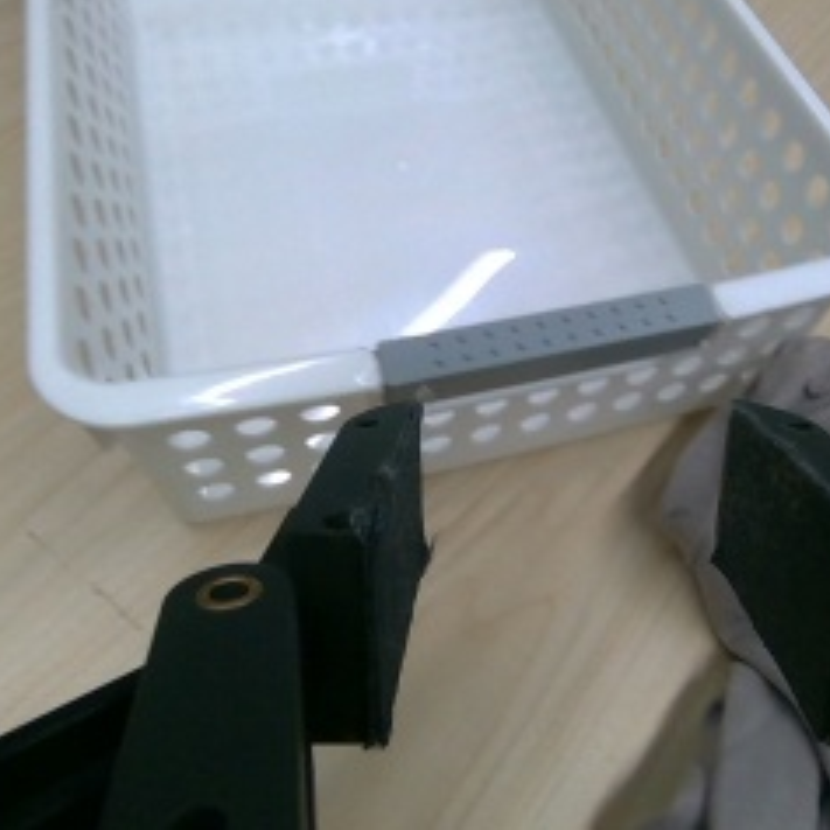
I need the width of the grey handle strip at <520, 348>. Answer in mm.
15 mm

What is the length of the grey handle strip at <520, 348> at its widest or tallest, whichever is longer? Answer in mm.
77 mm

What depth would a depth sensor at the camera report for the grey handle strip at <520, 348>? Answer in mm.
163 mm

